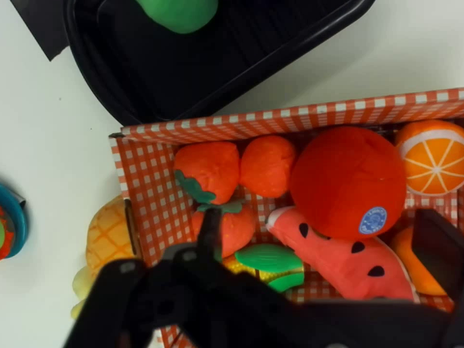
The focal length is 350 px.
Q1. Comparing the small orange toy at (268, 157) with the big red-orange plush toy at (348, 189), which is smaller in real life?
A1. small orange toy

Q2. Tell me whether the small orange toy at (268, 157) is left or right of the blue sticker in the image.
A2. left

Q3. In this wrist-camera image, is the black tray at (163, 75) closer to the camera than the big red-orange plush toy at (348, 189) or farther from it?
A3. farther

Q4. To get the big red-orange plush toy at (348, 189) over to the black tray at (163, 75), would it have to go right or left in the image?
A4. left

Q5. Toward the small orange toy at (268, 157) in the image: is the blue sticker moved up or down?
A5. up

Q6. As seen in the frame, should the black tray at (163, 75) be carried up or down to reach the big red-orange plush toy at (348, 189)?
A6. down

